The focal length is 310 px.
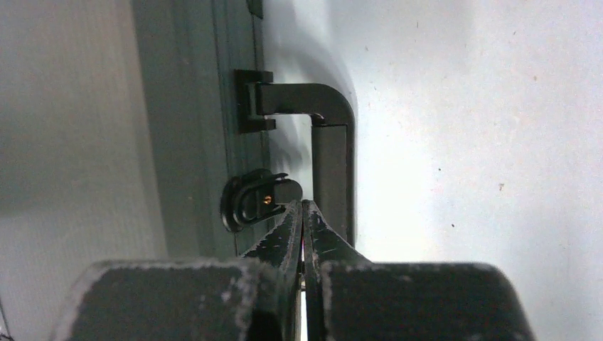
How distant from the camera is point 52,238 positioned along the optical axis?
18.3cm

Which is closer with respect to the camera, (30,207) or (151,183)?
(151,183)

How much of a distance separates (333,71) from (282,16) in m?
0.050

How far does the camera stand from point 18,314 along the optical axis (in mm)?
226

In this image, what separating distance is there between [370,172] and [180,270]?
177 mm

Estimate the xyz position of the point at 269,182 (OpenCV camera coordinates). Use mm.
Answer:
(-22, 7, 191)

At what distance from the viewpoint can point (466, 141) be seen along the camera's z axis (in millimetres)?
175

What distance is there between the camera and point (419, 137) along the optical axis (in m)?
0.184

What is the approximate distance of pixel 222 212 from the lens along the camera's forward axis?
6.51 inches

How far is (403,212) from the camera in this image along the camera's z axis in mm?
198

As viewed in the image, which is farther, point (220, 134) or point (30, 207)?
point (30, 207)

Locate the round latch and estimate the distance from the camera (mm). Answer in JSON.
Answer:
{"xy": [252, 198], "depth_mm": 179}

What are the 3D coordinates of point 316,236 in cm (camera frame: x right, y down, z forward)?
(0.4, 2.0, 9.6)

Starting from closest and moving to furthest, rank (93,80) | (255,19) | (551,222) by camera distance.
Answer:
(93,80) < (551,222) < (255,19)

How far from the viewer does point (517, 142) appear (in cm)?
16.6

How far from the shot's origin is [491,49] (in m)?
0.160

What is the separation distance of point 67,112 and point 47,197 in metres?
0.059

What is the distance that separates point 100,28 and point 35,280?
180mm
